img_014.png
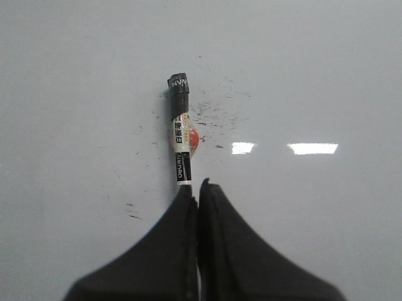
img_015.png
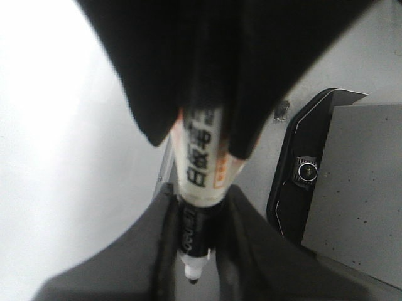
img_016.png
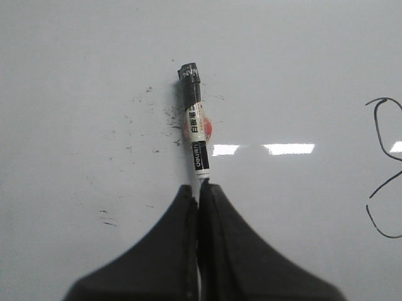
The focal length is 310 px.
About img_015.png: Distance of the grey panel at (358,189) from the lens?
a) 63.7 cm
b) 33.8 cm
a)
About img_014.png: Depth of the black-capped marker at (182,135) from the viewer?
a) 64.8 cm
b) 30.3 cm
b)
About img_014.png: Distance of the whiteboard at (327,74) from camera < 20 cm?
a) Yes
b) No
b)
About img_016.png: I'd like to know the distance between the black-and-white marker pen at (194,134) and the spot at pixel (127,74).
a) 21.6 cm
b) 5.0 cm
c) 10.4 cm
c)
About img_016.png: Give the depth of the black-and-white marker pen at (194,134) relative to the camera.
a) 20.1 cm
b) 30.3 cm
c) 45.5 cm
b)
